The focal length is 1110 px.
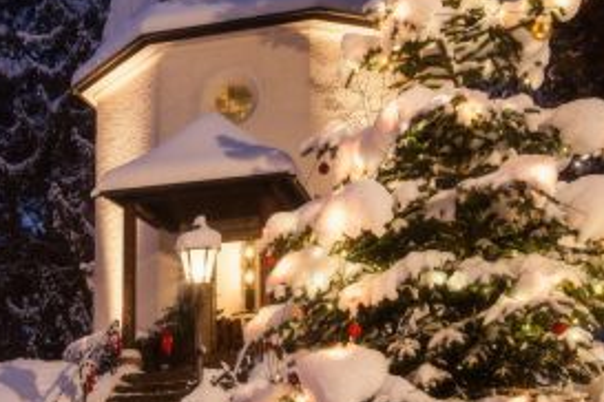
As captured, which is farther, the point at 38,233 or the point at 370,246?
the point at 38,233

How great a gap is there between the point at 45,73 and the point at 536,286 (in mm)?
26494

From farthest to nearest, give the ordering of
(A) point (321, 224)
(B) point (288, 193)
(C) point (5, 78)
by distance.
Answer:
(C) point (5, 78) > (B) point (288, 193) > (A) point (321, 224)

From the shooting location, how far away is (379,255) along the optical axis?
766cm

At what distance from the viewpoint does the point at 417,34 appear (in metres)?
7.88

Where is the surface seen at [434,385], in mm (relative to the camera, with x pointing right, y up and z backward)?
(818, -1151, -7133)

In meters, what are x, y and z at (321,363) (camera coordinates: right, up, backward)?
(0.11, -0.98, -6.81)

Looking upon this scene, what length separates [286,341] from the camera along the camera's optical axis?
765 centimetres

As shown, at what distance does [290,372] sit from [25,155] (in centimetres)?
2596

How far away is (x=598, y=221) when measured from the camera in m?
7.08

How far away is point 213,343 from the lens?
18113 mm

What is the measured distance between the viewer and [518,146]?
25.2ft

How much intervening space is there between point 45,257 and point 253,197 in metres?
13.9

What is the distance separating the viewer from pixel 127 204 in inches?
730

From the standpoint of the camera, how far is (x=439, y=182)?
773cm

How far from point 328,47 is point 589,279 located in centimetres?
1435

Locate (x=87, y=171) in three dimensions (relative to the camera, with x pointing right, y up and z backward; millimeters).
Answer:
(-6073, 840, -31177)

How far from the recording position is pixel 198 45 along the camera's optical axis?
70.3 feet

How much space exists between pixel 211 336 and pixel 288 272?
967cm

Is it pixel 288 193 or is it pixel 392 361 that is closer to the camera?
pixel 392 361

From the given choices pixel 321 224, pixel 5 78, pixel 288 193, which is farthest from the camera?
pixel 5 78

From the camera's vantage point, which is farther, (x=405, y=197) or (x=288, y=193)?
(x=288, y=193)

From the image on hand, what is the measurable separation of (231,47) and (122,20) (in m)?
3.48
